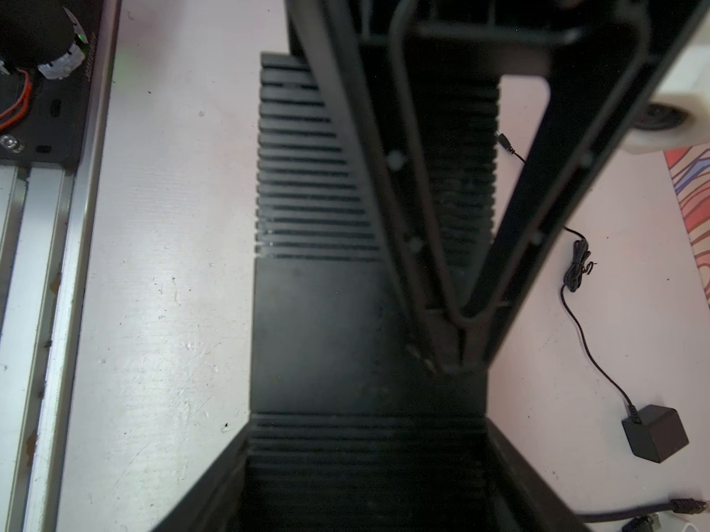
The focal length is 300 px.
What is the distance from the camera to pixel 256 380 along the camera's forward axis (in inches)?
3.10

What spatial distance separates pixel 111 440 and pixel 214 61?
12.55 inches

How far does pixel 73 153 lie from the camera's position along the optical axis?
24.7 cm

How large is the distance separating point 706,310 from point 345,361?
57.1 cm

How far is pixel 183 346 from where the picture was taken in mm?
240

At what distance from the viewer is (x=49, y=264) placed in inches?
9.10

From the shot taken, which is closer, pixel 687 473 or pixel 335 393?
pixel 335 393

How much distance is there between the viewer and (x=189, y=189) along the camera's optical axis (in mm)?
266

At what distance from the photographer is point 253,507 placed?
7.8 centimetres

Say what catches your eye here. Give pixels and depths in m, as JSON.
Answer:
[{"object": "black cube-shaped power adapter", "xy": [656, 432], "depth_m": 0.297}]

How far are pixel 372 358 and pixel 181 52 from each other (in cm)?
35.0

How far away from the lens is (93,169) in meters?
0.25

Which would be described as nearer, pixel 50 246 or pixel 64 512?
pixel 64 512

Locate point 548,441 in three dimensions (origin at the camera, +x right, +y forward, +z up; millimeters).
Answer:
(195, 294, -165)

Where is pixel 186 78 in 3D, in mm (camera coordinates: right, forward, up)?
(-160, 288, 168)

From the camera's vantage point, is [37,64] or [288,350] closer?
[288,350]

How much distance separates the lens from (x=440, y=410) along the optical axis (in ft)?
0.26
